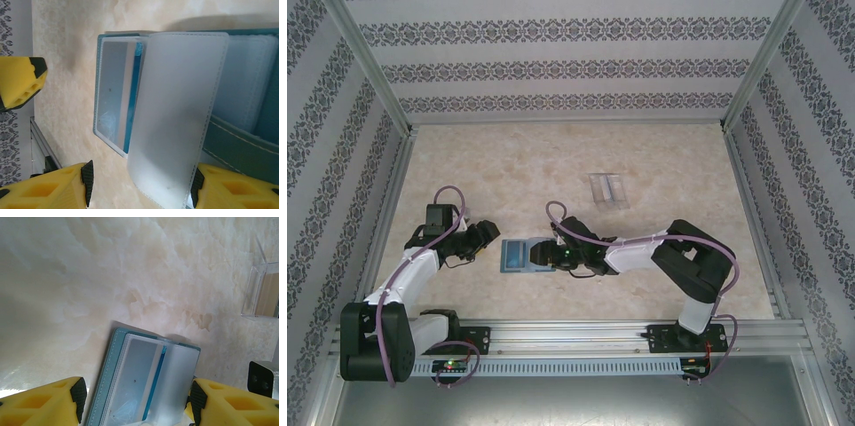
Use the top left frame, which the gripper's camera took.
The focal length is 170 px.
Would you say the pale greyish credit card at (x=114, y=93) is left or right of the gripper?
left
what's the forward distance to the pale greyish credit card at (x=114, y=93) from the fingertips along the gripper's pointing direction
6.7cm
